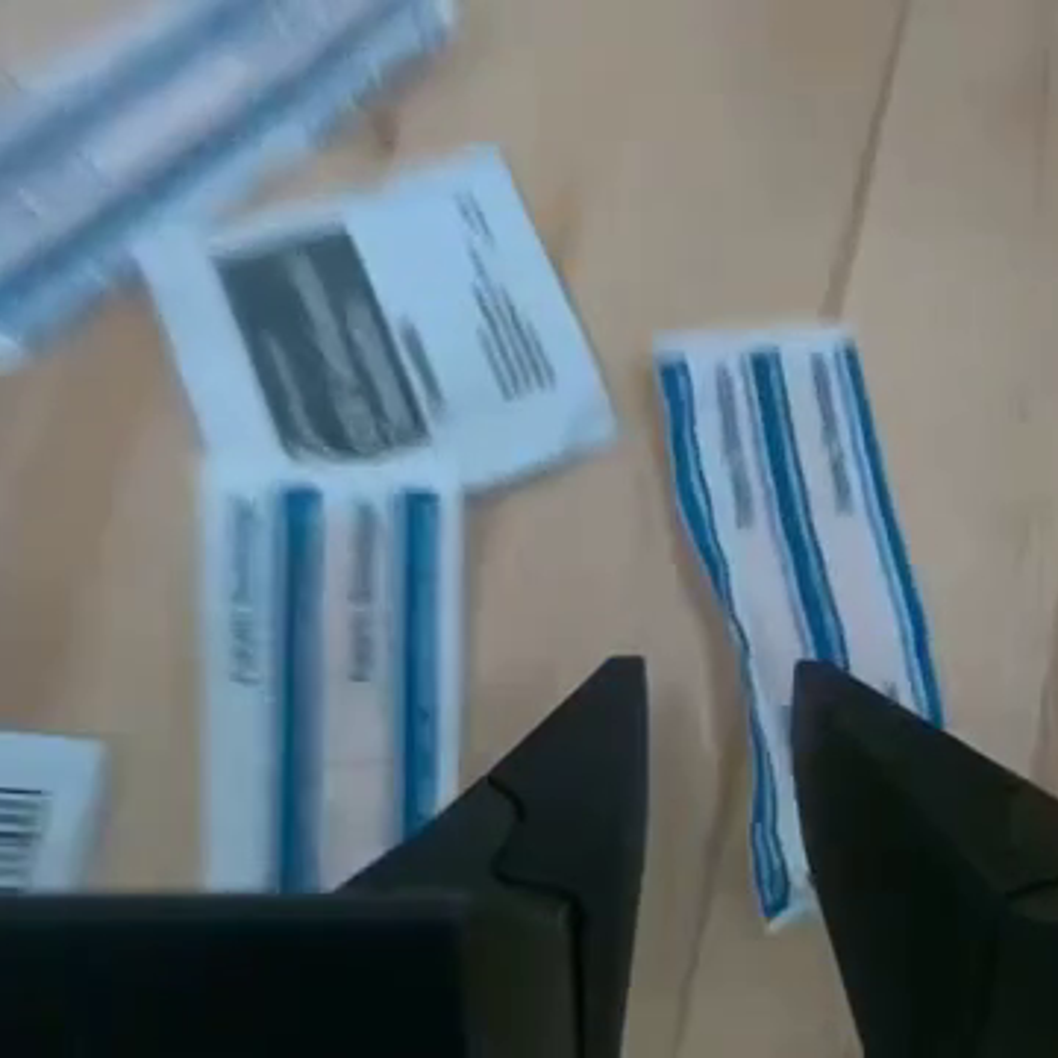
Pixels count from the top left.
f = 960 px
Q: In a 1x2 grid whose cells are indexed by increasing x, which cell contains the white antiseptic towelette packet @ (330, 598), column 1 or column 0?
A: Column 0
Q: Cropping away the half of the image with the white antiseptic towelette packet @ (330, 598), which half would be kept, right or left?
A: Right
